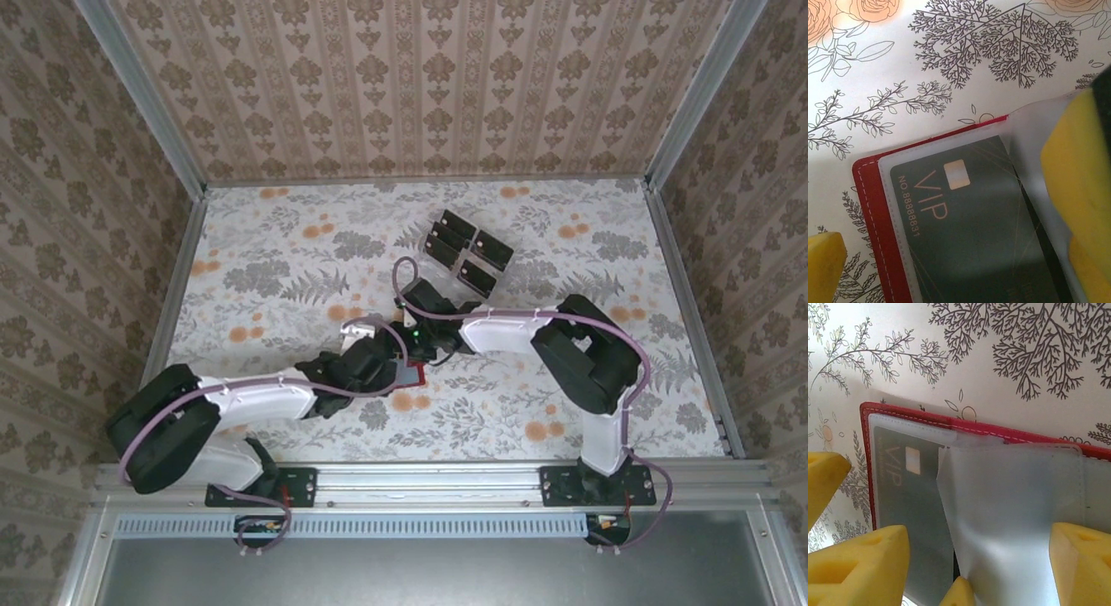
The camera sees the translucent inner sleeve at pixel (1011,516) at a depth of 9.9 centimetres.
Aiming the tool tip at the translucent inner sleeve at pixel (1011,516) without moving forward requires 1.1 centimetres right and 0.2 centimetres up.
